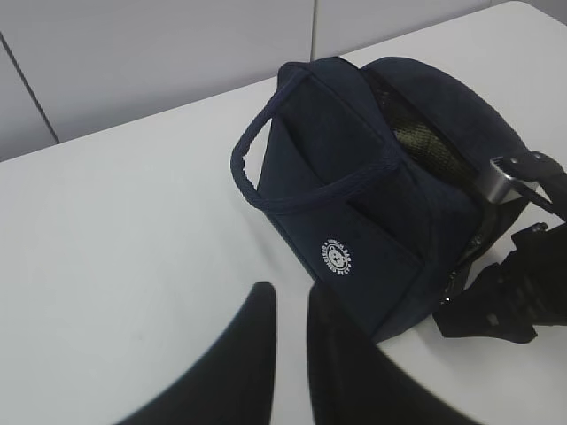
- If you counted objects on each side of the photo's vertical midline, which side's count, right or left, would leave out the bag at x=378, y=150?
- Left.
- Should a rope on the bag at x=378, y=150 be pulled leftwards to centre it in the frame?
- Yes.
